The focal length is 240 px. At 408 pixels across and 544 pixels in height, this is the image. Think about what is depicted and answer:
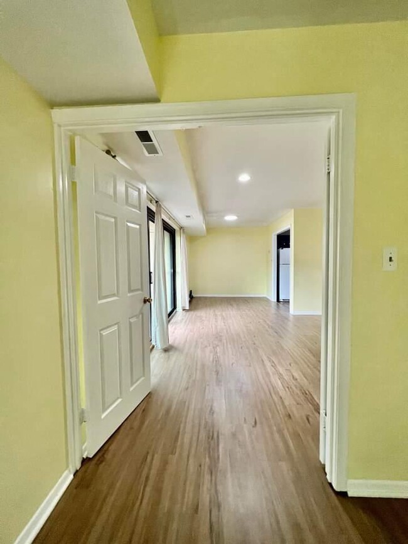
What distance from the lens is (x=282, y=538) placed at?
3.54ft

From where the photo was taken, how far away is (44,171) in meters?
1.25

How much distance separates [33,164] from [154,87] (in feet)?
2.31

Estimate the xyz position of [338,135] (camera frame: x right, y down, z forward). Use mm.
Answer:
(694, -702, 1233)

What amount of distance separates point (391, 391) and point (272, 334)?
3.02 meters

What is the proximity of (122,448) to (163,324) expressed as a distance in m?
1.93

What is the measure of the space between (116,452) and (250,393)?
1263 mm

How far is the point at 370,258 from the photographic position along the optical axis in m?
1.25

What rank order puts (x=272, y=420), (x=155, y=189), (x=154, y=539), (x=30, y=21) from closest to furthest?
(x=30, y=21)
(x=154, y=539)
(x=272, y=420)
(x=155, y=189)

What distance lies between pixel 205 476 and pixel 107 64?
217 cm

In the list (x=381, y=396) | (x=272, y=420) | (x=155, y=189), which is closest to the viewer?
(x=381, y=396)

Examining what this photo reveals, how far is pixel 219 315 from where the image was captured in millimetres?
5801

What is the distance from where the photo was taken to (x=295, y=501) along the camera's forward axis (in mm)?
1255

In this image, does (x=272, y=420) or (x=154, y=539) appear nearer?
(x=154, y=539)

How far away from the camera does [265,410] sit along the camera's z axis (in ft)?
6.68

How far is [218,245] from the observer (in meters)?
8.52

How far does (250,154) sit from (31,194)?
224 centimetres

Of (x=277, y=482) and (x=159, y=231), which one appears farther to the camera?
(x=159, y=231)

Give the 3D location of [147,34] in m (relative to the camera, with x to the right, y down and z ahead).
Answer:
(-0.25, -1.04, 1.05)

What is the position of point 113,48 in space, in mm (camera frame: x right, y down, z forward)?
(-363, -897, 958)

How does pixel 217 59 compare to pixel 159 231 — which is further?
pixel 159 231

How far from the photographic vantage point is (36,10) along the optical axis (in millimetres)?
811

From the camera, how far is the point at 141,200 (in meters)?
2.13
